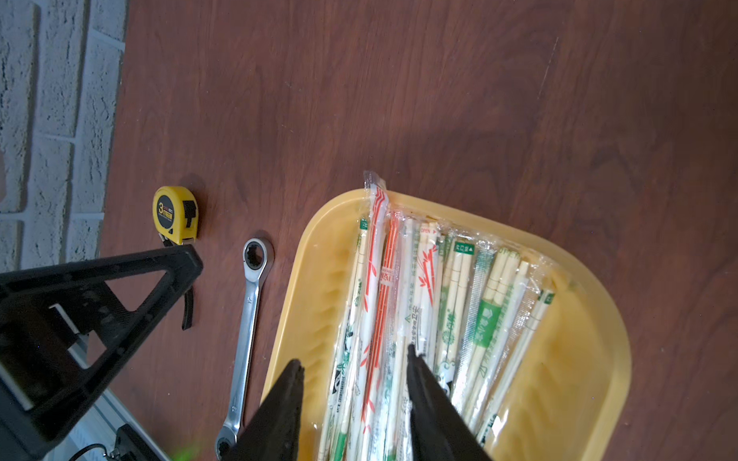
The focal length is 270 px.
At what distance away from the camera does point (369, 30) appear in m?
0.212

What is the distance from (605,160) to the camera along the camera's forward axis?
15.9 centimetres

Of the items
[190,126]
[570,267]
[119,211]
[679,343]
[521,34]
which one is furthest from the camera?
[119,211]

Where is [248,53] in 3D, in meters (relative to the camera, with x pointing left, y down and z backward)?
(0.121, -0.166, -0.261)

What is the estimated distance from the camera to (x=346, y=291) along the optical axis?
0.716 ft

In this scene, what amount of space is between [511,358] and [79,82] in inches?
24.72

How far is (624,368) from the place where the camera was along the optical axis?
0.351ft

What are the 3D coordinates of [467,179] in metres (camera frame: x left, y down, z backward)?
(-0.068, -0.033, -0.188)

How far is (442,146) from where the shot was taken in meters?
0.194

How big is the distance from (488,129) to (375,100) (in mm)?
87

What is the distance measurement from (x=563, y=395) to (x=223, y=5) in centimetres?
41.4

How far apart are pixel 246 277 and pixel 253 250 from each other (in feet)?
0.084

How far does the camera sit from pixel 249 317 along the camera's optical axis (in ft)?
0.862

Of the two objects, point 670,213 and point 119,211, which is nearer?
point 670,213

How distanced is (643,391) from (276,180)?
0.288 metres

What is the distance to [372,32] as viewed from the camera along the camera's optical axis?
0.692 feet

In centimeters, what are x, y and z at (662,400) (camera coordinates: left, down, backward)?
(-15.9, 8.6, -15.2)

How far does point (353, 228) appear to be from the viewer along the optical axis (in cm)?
19.7

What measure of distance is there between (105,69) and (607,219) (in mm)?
640

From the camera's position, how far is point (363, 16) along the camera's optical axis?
8.41 inches

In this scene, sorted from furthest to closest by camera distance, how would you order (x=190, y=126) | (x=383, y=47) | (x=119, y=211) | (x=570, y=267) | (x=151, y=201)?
(x=119, y=211) → (x=151, y=201) → (x=190, y=126) → (x=383, y=47) → (x=570, y=267)

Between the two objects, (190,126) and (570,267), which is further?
(190,126)

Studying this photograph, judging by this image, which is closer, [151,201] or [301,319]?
[301,319]
